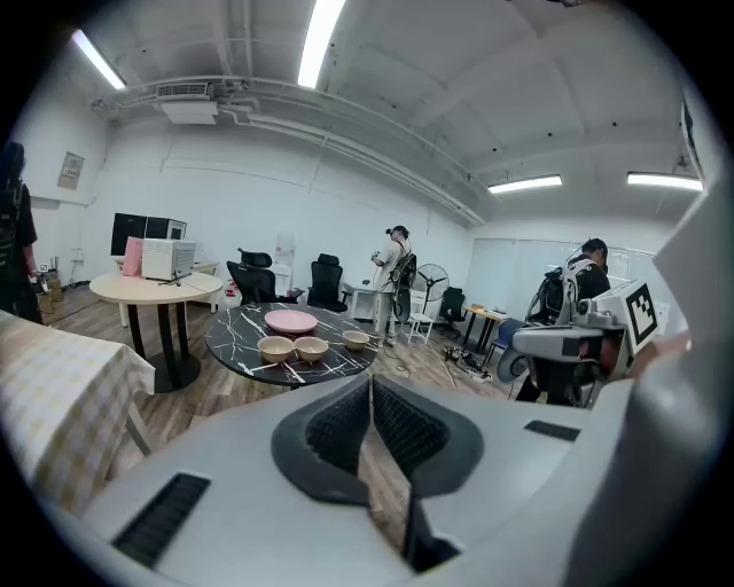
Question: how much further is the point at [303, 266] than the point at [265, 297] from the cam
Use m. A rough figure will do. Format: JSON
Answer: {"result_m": 1.1}

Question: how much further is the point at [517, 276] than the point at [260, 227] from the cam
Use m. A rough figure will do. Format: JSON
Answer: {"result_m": 0.6}

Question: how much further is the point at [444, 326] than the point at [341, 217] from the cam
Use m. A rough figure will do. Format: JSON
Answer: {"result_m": 1.2}

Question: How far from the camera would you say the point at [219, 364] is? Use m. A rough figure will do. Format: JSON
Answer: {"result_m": 1.2}

